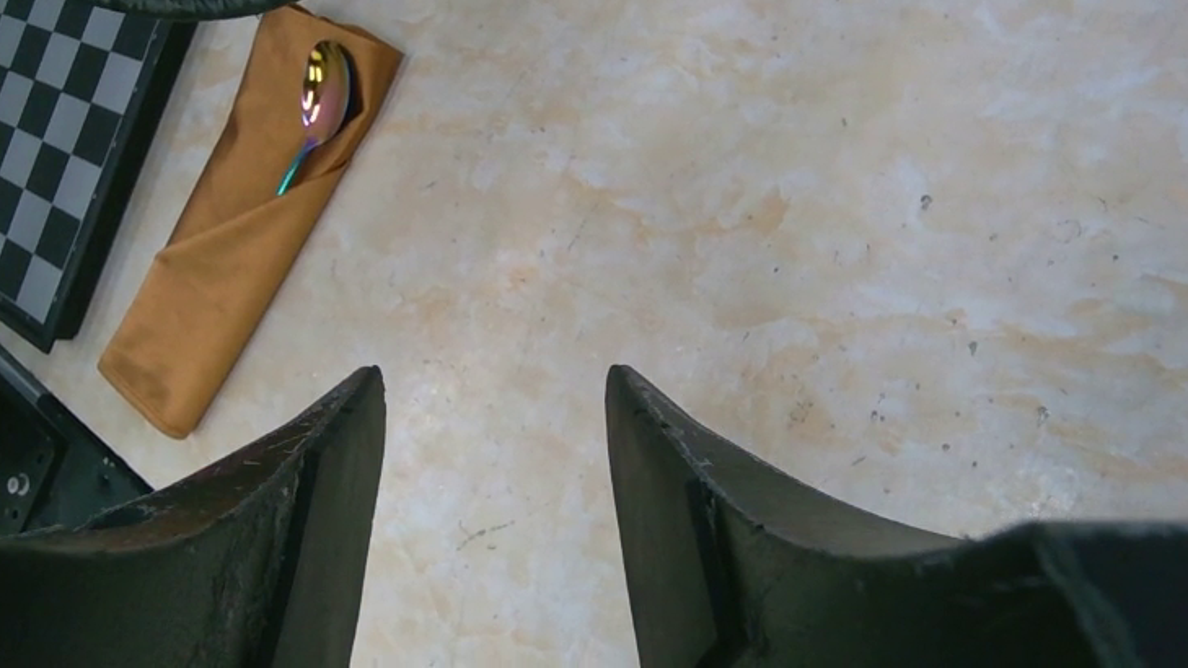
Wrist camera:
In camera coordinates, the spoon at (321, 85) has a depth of 37 cm.
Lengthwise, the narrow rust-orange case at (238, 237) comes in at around 24 cm.
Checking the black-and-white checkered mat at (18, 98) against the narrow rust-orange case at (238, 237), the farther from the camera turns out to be the black-and-white checkered mat.
